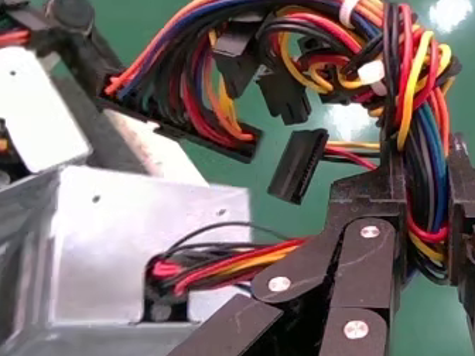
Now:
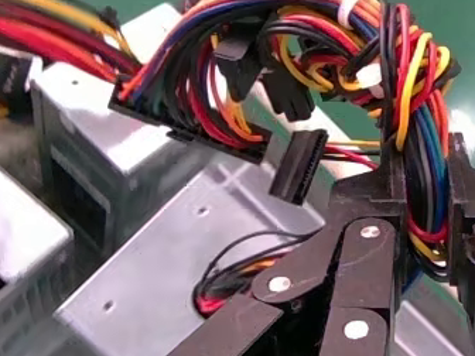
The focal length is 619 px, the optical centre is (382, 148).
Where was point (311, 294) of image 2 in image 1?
on the gripper
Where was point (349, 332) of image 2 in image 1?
on the gripper
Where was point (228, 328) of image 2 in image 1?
on the gripper
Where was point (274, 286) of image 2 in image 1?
on the gripper
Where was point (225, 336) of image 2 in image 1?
on the gripper
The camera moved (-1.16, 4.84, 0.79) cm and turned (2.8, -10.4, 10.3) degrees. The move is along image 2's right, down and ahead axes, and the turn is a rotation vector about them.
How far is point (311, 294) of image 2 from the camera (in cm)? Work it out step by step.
Same point in image 1: it moves with the camera, so can't triangulate
Depth ≈ 10.0 cm
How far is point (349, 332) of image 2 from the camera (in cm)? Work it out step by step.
Same point in image 1: it moves with the camera, so can't triangulate
Depth ≈ 8.9 cm
